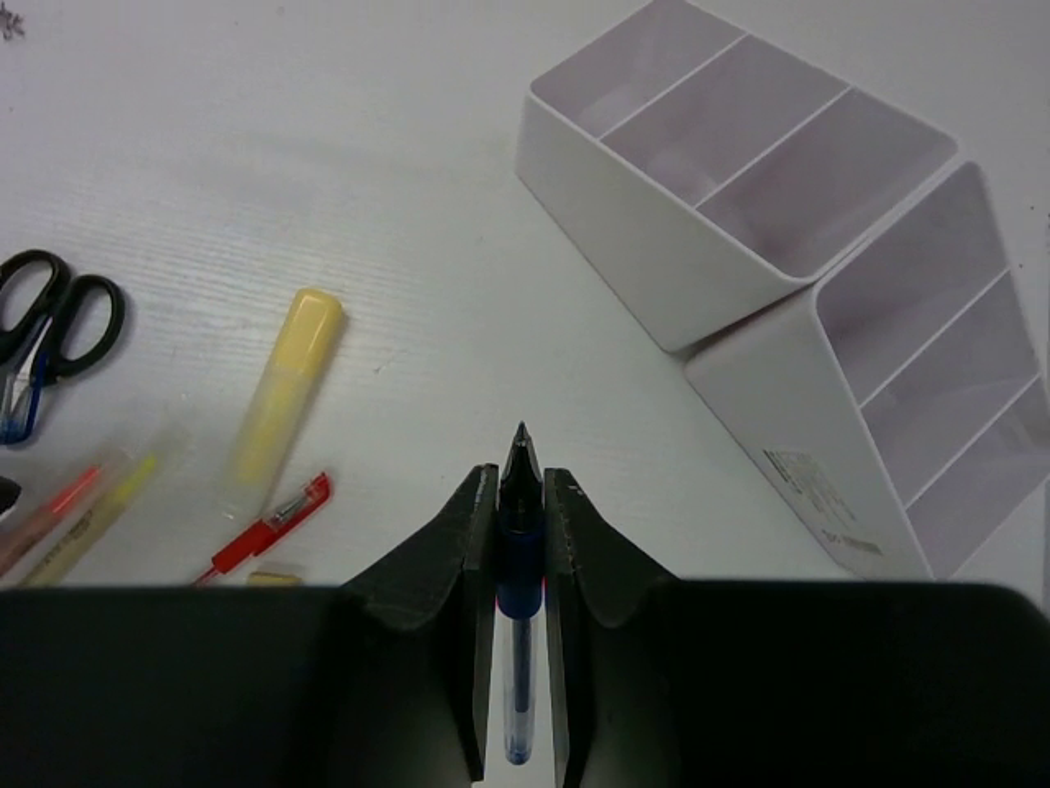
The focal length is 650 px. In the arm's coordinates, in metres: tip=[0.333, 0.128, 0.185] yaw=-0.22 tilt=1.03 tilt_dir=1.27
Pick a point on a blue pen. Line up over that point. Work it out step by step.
Blue pen: at (519, 549)
Going straight down, the gripper lands at: (519, 481)
Gap right in the image: about -0.002 m
Gap up in the image: about -0.014 m
Image right, in the arm's axes = (cos(yaw), sin(yaw)) = (cos(-0.22), sin(-0.22)) = (0.976, -0.218)
Image up, in the arm's axes = (-sin(yaw), cos(yaw)) = (0.218, 0.976)
Move = gap right * image right + gap up * image up = -0.002 * (0.976, -0.218) + (-0.014) * (0.218, 0.976) = (-0.005, -0.013) m
New position = tip + move = (0.333, 0.128) + (-0.005, -0.013) = (0.328, 0.115) m
Distance to move = sqrt((-0.005)^2 + (-0.013)^2) = 0.014 m
Lined up already (within 0.02 m)? 0.014 < 0.02, so yes
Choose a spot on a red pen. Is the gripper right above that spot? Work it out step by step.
Red pen: at (268, 529)
Going straight down, the gripper lands at: (519, 481)
Gap right in the image: about -0.101 m
Gap up in the image: about -0.017 m
Image right, in the arm's axes = (cos(yaw), sin(yaw)) = (cos(-0.22), sin(-0.22)) = (0.976, -0.218)
Image up, in the arm's axes = (-sin(yaw), cos(yaw)) = (0.218, 0.976)
Move = gap right * image right + gap up * image up = -0.101 * (0.976, -0.218) + (-0.017) * (0.218, 0.976) = (-0.102, 0.005) m
New position = tip + move = (0.333, 0.128) + (-0.102, 0.005) = (0.231, 0.133) m
Distance to move = sqrt((-0.102)^2 + 0.005^2) = 0.102 m
Lined up (within 0.02 m)? 0.102 >= 0.02, so no
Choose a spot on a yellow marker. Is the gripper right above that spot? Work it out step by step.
Yellow marker: at (307, 337)
Going straight down, the gripper lands at: (519, 481)
Gap right in the image: about -0.085 m
Gap up in the image: about 0.074 m
Image right, in the arm's axes = (cos(yaw), sin(yaw)) = (cos(-0.22), sin(-0.22)) = (0.976, -0.218)
Image up, in the arm's axes = (-sin(yaw), cos(yaw)) = (0.218, 0.976)
Move = gap right * image right + gap up * image up = -0.085 * (0.976, -0.218) + 0.074 * (0.218, 0.976) = (-0.067, 0.091) m
New position = tip + move = (0.333, 0.128) + (-0.067, 0.091) = (0.266, 0.219) m
Distance to move = sqrt((-0.067)^2 + 0.091^2) = 0.113 m
Lined up (within 0.02 m)? 0.113 >= 0.02, so no
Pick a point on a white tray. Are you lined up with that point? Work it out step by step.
White tray: at (709, 168)
Going straight down, the gripper lands at: (519, 481)
Gap right in the image: about 0.125 m
Gap up in the image: about 0.175 m
Image right, in the arm's axes = (cos(yaw), sin(yaw)) = (cos(-0.22), sin(-0.22)) = (0.976, -0.218)
Image up, in the arm's axes = (-sin(yaw), cos(yaw)) = (0.218, 0.976)
Move = gap right * image right + gap up * image up = 0.125 * (0.976, -0.218) + 0.175 * (0.218, 0.976) = (0.160, 0.144) m
New position = tip + move = (0.333, 0.128) + (0.160, 0.144) = (0.493, 0.272) m
Distance to move = sqrt(0.160^2 + 0.144^2) = 0.215 m
Lined up (within 0.02 m)? 0.215 >= 0.02, so no
